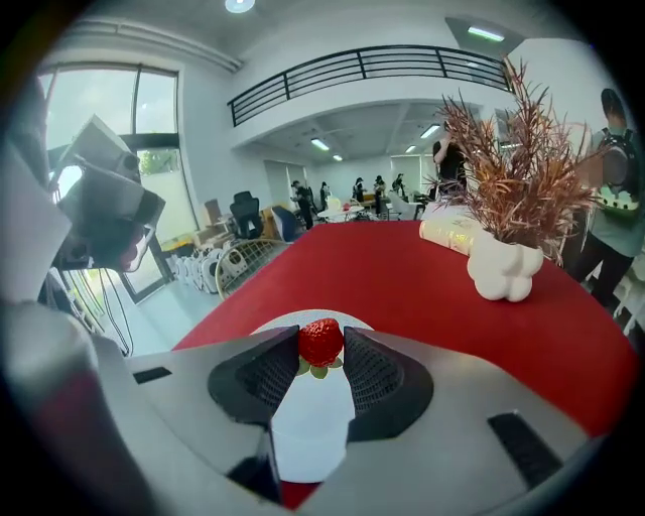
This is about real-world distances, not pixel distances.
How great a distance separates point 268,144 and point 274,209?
3451mm

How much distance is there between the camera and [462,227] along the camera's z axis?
268mm

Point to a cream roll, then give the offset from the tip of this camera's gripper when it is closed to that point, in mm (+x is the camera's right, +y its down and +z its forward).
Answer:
(448, 234), offset (282, -98, 170)

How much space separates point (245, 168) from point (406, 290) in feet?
14.691

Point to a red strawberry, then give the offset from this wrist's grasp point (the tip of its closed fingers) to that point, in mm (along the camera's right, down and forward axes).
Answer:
[319,341], offset (5, 10, -4)

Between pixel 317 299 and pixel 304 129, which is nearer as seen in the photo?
pixel 317 299

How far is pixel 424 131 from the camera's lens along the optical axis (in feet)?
9.585

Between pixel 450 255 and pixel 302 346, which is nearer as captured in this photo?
pixel 302 346

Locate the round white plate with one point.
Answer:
(311, 418)

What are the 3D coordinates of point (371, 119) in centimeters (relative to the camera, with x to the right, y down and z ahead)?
(109.0, -307.0, 268.6)

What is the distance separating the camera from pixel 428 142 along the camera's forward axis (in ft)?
11.608

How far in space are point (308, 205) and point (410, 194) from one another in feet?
11.480

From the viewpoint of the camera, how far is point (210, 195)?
262.2 centimetres

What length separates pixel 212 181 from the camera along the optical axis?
2623 mm

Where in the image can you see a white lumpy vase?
(504, 266)

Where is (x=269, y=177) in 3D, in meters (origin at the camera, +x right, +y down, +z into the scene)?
(-1.645, -2.364, 4.241)

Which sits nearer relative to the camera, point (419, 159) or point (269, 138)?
point (269, 138)

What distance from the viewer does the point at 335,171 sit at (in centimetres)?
493.9

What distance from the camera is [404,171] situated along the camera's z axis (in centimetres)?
441.1

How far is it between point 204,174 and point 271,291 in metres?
3.624

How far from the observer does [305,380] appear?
101mm
